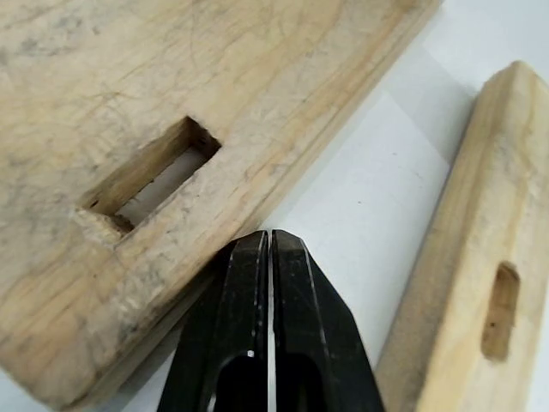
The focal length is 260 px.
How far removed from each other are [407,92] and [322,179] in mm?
73

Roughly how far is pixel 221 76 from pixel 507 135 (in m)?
0.122

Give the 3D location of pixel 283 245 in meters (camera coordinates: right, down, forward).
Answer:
(0.003, 0.007, 0.075)

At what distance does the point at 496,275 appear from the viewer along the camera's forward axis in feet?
0.307

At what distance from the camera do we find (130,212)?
0.084 metres

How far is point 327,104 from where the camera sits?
3.71 inches

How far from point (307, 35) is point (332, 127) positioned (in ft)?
0.120

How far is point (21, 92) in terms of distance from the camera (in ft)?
0.245

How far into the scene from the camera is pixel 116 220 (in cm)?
7.8

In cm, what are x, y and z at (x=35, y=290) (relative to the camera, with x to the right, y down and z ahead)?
(-5.6, 1.6, 6.1)

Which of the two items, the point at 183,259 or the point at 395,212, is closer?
the point at 183,259

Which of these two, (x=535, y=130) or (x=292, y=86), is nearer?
(x=292, y=86)

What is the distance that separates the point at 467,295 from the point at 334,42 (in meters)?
0.104

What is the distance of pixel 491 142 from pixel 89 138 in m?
0.151

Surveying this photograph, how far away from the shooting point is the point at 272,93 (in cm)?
9.0

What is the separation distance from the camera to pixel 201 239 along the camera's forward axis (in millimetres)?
73

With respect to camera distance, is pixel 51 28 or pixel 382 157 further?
pixel 382 157

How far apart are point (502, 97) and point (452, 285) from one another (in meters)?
0.101

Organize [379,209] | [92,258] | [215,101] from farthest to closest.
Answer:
[379,209]
[215,101]
[92,258]

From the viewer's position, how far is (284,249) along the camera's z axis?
0.073m

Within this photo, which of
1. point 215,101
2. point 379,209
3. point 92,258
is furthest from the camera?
point 379,209

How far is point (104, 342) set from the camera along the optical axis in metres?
0.061

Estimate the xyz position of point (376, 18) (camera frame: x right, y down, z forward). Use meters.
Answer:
(0.044, -0.087, 0.111)
